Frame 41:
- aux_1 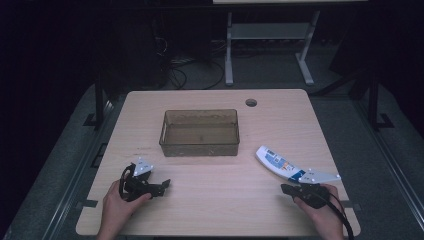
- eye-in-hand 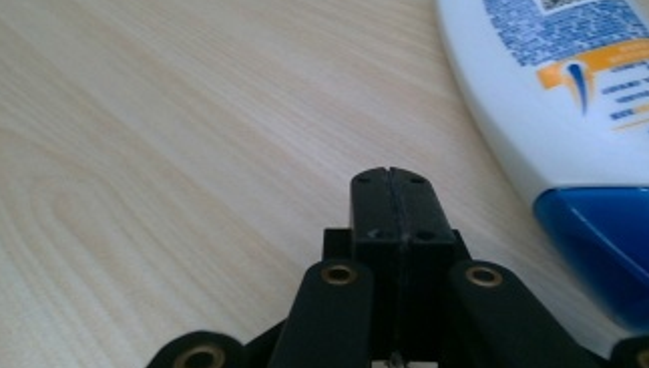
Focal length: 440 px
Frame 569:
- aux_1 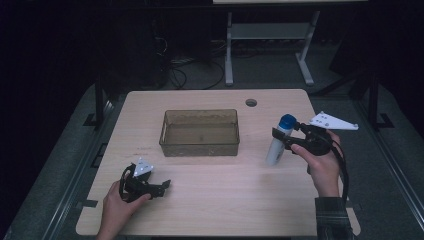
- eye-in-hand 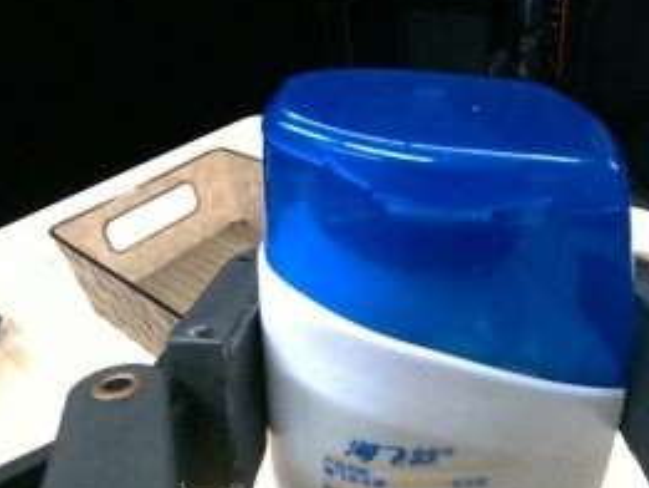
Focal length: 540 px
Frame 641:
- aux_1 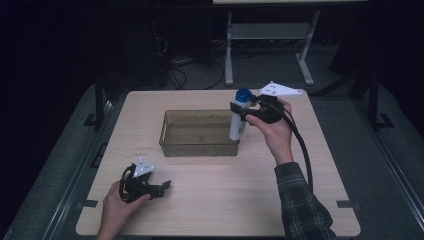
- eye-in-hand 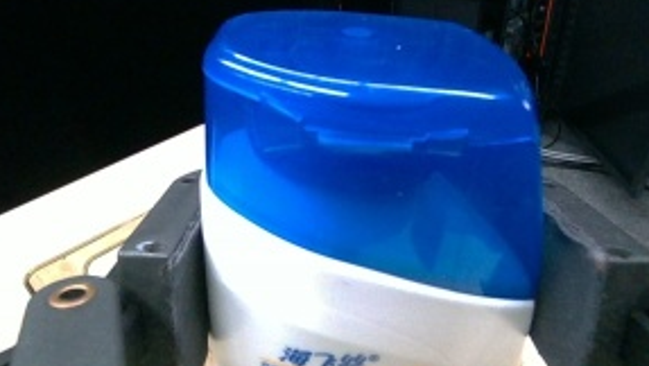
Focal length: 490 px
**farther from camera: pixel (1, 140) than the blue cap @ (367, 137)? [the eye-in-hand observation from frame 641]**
yes

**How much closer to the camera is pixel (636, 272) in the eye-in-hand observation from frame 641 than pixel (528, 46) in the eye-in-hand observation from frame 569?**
150.1 cm

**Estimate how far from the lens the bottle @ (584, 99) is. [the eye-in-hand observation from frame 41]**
roughly 11.2 cm

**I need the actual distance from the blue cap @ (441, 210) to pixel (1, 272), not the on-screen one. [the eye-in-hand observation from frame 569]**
roughly 55.3 cm

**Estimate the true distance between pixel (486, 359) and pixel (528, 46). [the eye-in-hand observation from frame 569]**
roughly 172.9 cm

